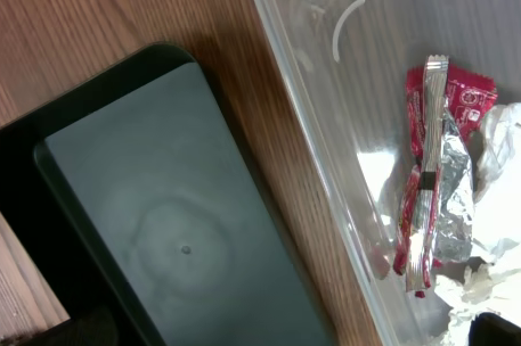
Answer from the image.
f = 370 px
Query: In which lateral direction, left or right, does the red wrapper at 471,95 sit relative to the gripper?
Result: right
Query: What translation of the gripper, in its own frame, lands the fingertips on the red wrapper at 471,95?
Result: 9.6 centimeters right, 3.4 centimeters up, 13.2 centimeters forward
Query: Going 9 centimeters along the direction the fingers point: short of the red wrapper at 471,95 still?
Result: yes
